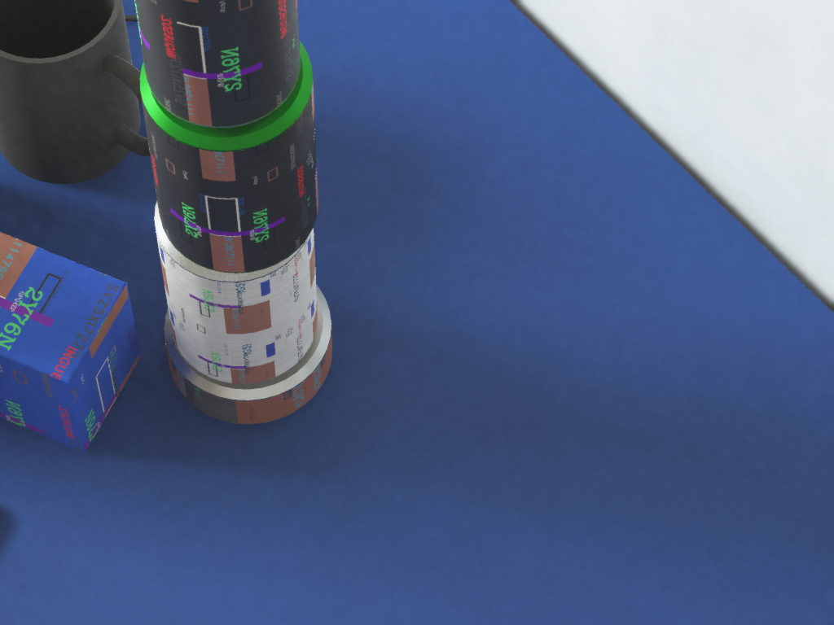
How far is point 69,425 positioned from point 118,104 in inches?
7.12

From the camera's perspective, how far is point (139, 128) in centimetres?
130.6

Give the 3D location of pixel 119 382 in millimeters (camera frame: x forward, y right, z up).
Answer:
(1217, -152, -36)

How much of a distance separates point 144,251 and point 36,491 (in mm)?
149

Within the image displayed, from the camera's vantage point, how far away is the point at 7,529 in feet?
3.89

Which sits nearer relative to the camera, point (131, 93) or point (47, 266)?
point (47, 266)

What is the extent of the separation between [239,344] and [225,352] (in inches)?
0.47

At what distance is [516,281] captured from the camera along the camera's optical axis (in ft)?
4.14

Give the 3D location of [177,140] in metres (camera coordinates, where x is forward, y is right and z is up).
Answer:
(1.003, -0.101, 0.073)

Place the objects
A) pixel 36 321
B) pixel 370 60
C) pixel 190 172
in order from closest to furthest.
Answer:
pixel 190 172
pixel 36 321
pixel 370 60

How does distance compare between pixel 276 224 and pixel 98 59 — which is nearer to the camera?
pixel 276 224

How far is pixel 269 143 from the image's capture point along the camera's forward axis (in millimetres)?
1005

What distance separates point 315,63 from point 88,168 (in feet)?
0.47

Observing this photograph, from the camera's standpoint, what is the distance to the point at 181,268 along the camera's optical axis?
110.2 cm

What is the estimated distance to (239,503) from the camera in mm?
1196

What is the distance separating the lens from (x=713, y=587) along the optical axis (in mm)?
1176

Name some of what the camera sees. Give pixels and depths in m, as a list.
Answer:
- mug (69, 93): 1.217 m

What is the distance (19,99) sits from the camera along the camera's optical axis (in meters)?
1.22
